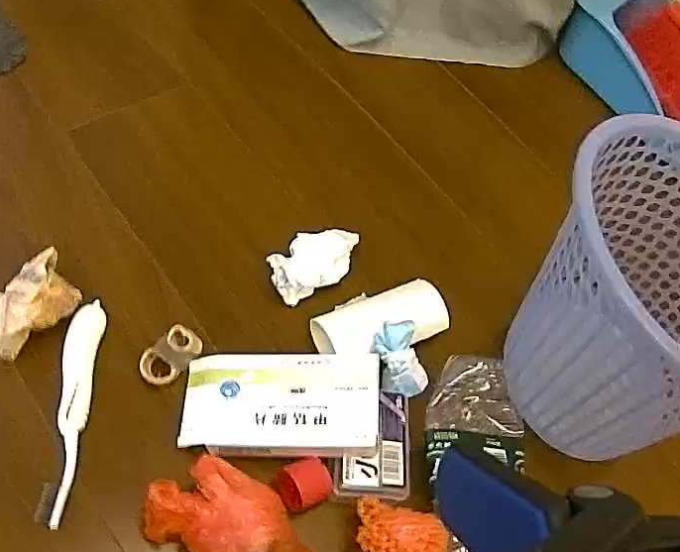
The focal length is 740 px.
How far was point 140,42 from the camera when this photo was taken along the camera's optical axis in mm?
741

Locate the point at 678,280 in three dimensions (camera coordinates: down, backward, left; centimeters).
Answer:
(0.3, -61.1, -30.3)

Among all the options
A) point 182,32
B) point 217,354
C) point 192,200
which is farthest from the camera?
point 182,32

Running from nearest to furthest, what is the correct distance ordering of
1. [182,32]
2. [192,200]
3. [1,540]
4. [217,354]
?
[1,540] → [217,354] → [192,200] → [182,32]

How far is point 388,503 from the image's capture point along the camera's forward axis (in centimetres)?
52.3

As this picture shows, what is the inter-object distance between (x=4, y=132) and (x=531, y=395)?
0.521 m

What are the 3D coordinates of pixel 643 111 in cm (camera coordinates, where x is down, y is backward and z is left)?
(-19.9, -84.3, -37.9)

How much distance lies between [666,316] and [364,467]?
1.036ft

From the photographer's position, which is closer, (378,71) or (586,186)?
(586,186)

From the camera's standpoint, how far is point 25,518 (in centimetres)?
45.9

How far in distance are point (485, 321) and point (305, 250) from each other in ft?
0.572

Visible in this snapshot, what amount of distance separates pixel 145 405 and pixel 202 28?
0.442 metres

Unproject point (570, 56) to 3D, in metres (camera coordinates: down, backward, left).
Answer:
(-0.274, -0.885, -0.300)

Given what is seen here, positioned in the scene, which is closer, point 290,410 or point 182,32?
point 290,410

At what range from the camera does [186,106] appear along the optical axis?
70.3 cm

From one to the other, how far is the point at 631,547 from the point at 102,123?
0.660 metres

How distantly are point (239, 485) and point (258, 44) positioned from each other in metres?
0.501

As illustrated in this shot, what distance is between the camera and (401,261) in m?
0.664

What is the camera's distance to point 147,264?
59.5cm

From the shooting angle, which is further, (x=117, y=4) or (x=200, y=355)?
(x=117, y=4)

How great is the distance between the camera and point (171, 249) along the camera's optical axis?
610 mm

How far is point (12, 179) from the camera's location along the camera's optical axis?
0.608 metres

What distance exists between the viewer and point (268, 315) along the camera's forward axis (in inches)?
23.56
